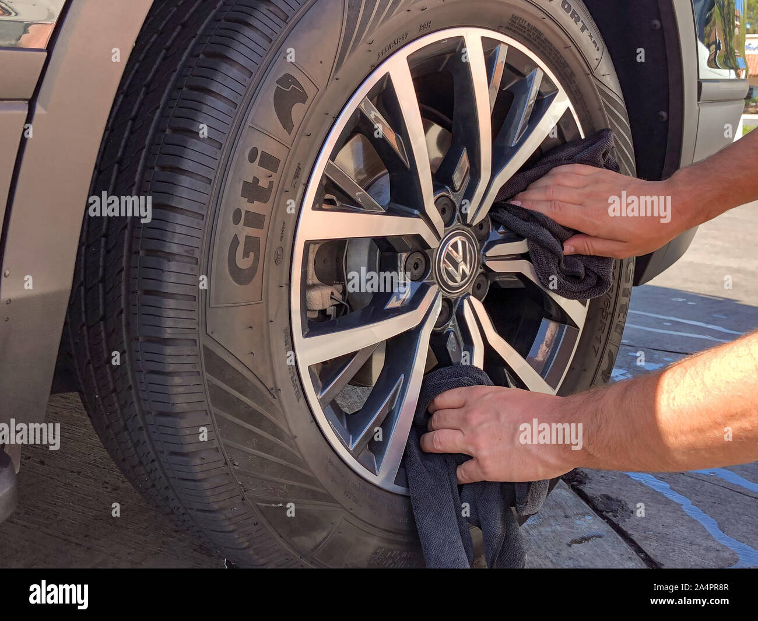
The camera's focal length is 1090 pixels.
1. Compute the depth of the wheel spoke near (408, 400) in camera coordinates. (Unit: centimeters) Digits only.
103.8
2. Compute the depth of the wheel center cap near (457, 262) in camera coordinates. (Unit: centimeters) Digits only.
107.9
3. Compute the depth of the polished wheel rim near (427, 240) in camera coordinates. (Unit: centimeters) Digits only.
103.9
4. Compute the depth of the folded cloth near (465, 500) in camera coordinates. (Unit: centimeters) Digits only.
105.3
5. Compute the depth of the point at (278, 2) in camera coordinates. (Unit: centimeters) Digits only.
88.7
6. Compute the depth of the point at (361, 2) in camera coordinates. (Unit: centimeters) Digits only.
92.9
